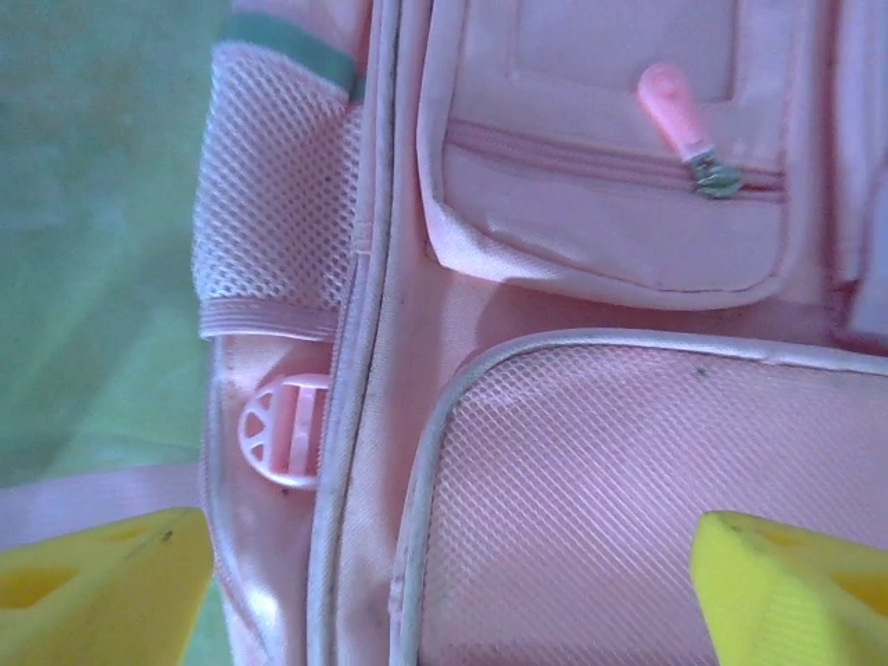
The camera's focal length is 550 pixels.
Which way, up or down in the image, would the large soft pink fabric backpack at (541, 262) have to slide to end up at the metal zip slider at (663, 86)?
up
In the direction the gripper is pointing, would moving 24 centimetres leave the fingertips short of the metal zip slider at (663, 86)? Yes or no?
no
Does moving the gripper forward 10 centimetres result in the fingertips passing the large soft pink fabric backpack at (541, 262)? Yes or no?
yes
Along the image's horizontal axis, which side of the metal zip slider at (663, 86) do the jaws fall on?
left
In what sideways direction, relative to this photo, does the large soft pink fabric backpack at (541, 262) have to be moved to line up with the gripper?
left
